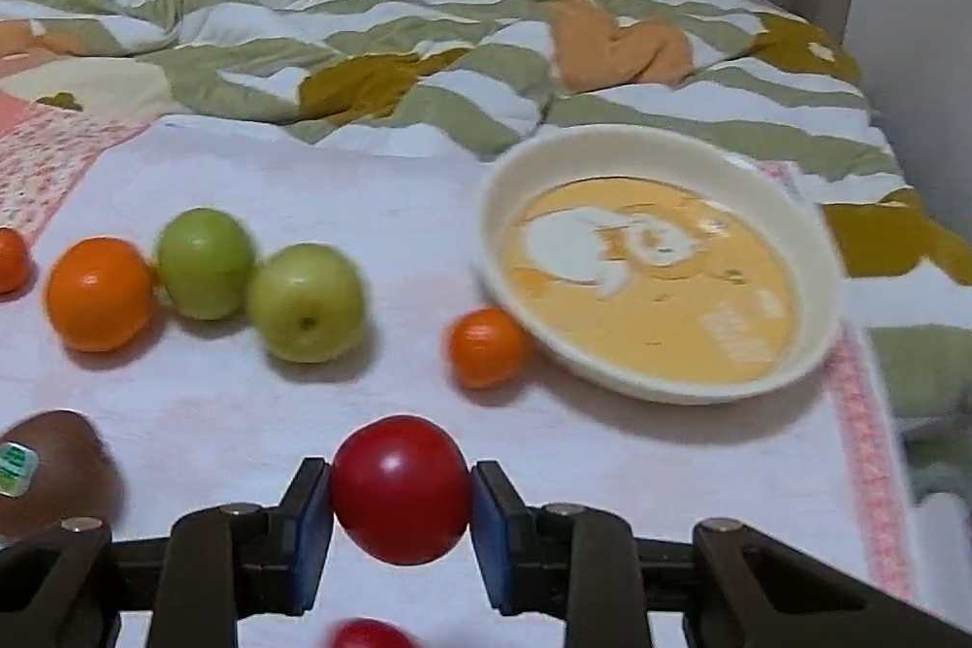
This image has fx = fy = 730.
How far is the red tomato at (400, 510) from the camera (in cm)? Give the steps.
Physical span: about 3.0 cm
Edges: (400, 415), (400, 566)
Apparent span = 566 - 415 = 151 px
Distance from the camera = focal length * physical span / apparent span = 730 * 3.0 / 151 = 14.5 cm
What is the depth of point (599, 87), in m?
0.871
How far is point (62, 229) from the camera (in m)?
0.403
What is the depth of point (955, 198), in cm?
81.9
